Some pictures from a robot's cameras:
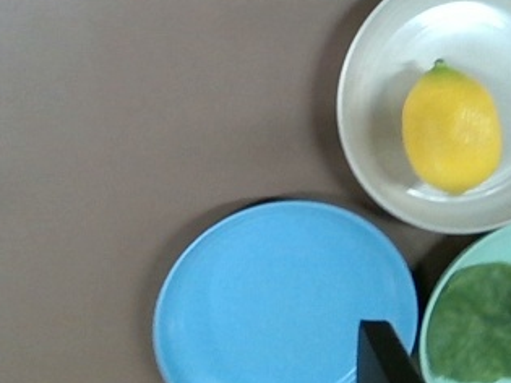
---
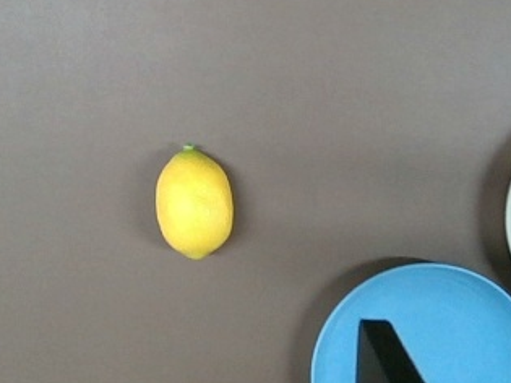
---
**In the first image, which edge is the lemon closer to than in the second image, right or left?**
right

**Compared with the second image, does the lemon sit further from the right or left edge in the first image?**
left

